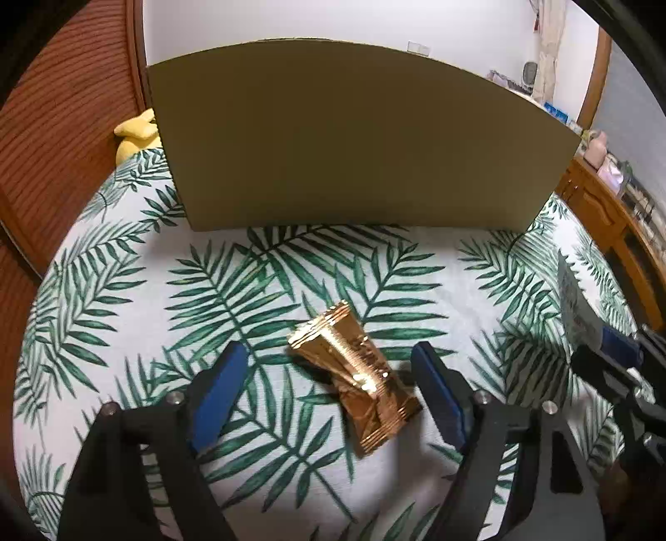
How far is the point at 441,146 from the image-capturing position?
130 mm

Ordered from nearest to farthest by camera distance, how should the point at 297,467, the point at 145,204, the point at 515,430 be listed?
1. the point at 515,430
2. the point at 297,467
3. the point at 145,204

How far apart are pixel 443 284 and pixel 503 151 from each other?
10.4 centimetres

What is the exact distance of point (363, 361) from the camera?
11.1 cm

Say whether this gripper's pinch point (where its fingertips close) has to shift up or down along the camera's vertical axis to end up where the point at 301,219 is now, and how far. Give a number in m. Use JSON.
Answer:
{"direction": "up", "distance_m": 0.074}

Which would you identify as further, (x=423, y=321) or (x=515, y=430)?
(x=423, y=321)

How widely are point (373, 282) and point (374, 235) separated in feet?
0.14

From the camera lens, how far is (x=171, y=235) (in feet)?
0.54

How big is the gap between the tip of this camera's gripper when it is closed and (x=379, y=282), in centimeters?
5.0

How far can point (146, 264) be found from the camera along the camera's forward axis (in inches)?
5.84

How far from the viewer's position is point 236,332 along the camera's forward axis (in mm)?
127

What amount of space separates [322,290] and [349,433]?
81mm

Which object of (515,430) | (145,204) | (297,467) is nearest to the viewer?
(515,430)

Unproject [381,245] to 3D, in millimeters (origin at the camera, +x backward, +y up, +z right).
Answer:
(-174, 21, 35)

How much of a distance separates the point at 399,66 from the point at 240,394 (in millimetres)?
177

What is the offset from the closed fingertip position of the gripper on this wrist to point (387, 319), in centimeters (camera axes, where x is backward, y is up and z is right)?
(-1.0, 1.0, 3.2)

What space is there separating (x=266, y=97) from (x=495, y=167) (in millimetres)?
155

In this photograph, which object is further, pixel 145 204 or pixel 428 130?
pixel 145 204

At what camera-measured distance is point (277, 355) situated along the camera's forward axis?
4.82 inches

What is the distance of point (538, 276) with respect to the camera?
172 mm

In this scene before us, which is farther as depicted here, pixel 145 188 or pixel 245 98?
pixel 145 188

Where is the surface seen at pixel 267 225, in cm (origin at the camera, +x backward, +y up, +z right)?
(-17.6, 3.5, -4.5)

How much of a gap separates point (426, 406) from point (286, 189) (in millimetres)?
147

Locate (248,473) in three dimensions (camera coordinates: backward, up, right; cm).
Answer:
(-8.5, -9.0, -3.7)

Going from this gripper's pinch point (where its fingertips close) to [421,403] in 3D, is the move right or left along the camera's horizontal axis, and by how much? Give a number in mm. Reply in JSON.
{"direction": "right", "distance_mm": 44}

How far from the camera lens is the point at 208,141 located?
0.376 ft

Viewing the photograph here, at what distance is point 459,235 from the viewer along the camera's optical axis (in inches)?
7.54
